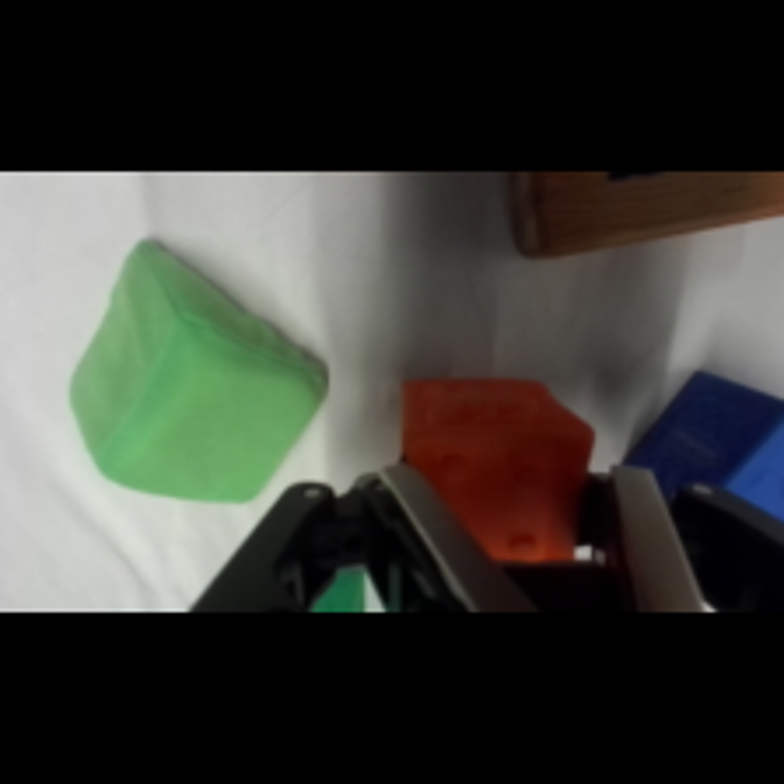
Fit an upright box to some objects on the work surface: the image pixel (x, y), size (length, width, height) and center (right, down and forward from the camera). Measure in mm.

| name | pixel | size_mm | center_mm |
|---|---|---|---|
| light green block | [180, 393] | [94, 79, 46] | [-83, -1, 176] |

